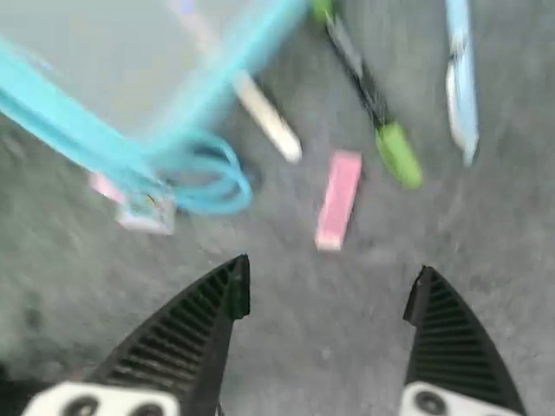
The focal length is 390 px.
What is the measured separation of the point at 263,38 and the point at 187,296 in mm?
166

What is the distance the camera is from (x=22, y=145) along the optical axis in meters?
0.232

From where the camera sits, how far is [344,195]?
23.8 cm

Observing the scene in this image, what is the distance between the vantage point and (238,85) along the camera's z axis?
0.728 feet

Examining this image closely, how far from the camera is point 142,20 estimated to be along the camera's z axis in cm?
21.9

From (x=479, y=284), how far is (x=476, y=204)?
5.6 cm

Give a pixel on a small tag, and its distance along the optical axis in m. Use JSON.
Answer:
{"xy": [143, 212], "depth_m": 0.243}

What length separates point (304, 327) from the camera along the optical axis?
0.268 meters

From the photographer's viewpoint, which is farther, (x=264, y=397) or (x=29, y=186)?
(x=264, y=397)

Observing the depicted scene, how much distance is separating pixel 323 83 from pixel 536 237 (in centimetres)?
17.3

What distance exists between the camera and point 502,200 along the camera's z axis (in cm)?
25.3

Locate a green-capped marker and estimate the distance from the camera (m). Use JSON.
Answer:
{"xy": [373, 107], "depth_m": 0.235}

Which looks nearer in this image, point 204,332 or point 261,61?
point 204,332

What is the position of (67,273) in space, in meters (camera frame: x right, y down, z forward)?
(-0.140, 0.042, 0.252)

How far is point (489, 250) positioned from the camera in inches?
10.26

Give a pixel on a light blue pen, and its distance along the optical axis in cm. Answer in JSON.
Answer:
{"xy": [460, 78], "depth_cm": 23.1}

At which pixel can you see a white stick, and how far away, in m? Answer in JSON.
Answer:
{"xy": [264, 117], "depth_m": 0.226}

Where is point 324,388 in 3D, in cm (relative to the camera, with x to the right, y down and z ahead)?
(2.8, 12.9, 28.1)

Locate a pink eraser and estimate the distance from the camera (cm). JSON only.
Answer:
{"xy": [338, 199], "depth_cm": 23.8}

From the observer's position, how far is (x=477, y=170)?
24.8 centimetres

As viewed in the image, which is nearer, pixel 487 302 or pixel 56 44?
pixel 56 44

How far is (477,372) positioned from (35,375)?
294 mm
